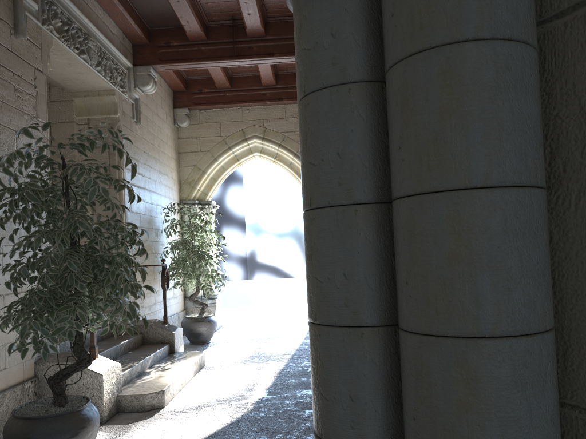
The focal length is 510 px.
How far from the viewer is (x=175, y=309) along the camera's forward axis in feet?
20.4

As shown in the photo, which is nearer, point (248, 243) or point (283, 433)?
point (283, 433)

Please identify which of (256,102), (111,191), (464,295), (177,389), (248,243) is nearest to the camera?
(464,295)

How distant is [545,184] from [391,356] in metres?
0.40

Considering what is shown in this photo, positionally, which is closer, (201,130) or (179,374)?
(179,374)

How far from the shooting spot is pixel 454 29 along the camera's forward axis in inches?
31.4

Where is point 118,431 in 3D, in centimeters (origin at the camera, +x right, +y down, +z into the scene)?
(-100, 108, 290)

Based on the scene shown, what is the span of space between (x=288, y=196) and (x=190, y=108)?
2482mm

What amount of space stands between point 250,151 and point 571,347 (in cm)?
622

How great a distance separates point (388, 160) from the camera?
96cm

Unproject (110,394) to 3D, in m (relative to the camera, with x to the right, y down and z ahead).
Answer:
(-1.13, 0.94, 3.15)

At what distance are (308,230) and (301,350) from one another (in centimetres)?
418

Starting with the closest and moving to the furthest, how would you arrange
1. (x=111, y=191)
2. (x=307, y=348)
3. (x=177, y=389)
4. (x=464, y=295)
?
(x=464, y=295) < (x=177, y=389) < (x=111, y=191) < (x=307, y=348)

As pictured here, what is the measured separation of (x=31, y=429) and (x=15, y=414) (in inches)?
5.4

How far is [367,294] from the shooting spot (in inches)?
37.5

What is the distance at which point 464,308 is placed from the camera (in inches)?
31.1

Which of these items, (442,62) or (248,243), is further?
(248,243)

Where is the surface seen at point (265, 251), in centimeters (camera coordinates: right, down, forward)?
(-47, 15, 852)

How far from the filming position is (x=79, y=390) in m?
3.05

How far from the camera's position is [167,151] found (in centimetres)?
623

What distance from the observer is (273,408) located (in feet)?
10.4

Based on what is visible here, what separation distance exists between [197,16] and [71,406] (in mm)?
3686

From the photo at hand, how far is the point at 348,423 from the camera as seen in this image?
0.96 metres
